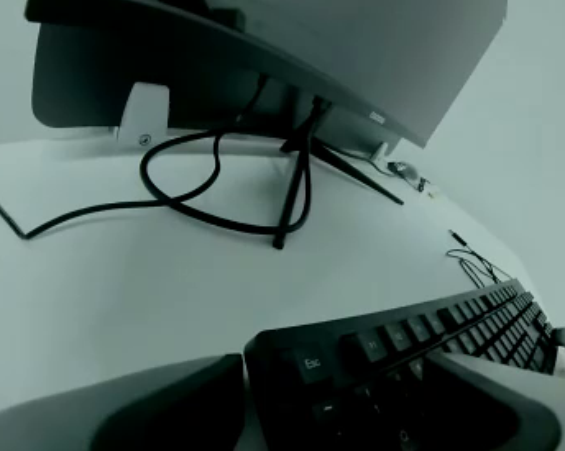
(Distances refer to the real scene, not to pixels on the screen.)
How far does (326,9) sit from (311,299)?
0.200 metres

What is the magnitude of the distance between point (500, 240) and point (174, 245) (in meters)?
1.038

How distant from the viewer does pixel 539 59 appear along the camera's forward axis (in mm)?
477

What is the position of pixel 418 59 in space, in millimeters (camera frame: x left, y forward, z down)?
(-158, 245, -210)

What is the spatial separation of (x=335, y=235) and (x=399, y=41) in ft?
0.705

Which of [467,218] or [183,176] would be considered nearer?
[183,176]

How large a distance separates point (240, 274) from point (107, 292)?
75 mm

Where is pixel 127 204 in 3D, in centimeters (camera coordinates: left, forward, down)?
(10.3, 15.8, -1.4)

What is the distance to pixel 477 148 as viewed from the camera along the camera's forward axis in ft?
2.322

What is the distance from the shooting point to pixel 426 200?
55.5 centimetres

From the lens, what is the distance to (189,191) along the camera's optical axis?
201mm

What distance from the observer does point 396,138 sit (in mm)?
663

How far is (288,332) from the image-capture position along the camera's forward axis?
0.108 meters

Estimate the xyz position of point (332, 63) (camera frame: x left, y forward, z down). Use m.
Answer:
(-0.036, 0.180, -0.133)

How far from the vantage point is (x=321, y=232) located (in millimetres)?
232

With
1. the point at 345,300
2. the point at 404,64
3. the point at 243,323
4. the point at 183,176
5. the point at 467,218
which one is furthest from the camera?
the point at 467,218

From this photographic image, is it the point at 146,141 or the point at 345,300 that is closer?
the point at 345,300

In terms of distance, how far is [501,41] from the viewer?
54.6 centimetres

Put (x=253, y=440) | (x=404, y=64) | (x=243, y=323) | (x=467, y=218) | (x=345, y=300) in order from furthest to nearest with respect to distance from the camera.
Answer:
1. (x=467, y=218)
2. (x=404, y=64)
3. (x=345, y=300)
4. (x=243, y=323)
5. (x=253, y=440)

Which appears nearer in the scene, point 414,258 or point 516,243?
point 414,258

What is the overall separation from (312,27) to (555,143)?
3.245ft

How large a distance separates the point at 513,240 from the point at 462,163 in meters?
0.362

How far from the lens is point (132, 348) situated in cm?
10.0
